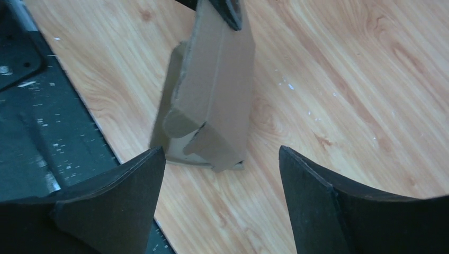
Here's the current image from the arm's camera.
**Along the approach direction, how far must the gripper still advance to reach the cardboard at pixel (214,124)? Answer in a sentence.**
The along-axis distance from the fingertips to the cardboard at pixel (214,124) works out to 0.5cm.

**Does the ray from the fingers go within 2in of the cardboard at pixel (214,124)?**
Yes

